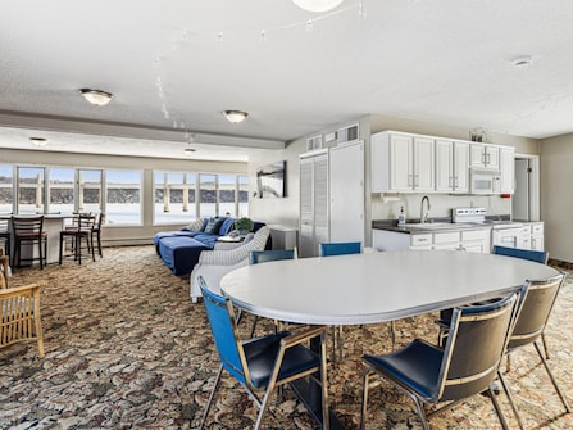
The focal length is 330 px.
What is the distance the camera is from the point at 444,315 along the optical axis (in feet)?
7.60

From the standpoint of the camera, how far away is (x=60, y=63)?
291cm

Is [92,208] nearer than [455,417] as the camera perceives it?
No

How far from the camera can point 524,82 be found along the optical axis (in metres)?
3.26

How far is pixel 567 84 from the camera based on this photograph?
327 centimetres

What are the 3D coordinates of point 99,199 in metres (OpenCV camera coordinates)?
(-5.00, -0.43, 8.87)

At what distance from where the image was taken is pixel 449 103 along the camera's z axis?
4.01 meters

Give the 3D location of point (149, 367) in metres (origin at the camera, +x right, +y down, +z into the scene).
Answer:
(-1.06, 1.18, 2.61)

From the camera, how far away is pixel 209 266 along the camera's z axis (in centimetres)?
391

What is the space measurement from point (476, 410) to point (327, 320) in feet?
4.70

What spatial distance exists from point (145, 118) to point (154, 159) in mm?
4530

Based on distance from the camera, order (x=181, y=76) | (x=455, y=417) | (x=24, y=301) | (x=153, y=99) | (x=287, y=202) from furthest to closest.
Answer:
(x=287, y=202), (x=153, y=99), (x=181, y=76), (x=24, y=301), (x=455, y=417)

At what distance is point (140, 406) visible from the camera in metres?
2.15

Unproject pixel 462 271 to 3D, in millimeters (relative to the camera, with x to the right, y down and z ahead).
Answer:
(1217, 385, 2233)

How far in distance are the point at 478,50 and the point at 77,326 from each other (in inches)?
179

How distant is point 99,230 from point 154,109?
13.1 ft

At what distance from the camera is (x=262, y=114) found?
4.71 meters

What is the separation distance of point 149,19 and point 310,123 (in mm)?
3338

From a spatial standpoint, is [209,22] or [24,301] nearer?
[209,22]

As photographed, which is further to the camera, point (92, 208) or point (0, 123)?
point (92, 208)

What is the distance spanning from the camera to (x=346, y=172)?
5028mm

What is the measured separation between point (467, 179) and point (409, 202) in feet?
3.24

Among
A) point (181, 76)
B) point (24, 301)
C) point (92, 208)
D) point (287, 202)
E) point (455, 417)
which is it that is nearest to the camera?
point (455, 417)
